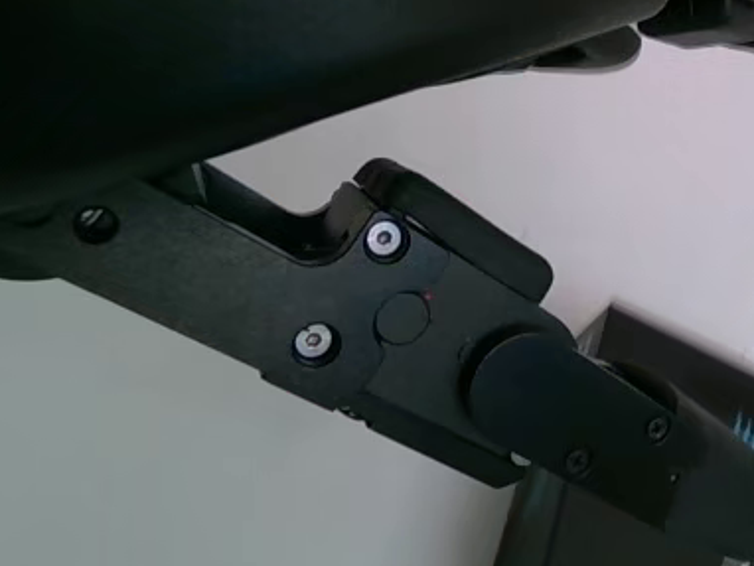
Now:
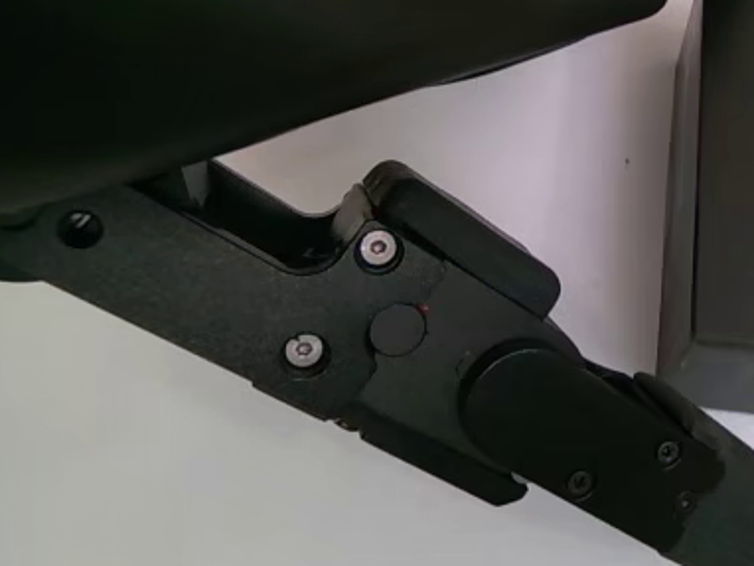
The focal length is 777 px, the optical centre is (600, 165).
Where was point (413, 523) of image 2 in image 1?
out of view
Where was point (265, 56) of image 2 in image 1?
on the gripper
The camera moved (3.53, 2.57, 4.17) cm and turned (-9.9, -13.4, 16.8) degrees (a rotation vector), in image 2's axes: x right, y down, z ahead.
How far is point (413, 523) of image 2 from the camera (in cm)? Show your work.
Same point in image 1: out of view, so can't triangulate
Estimated depth ≈ 15.4 cm
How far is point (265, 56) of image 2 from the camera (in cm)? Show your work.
Same point in image 1: it moves with the camera, so can't triangulate
Estimated depth ≈ 5.3 cm
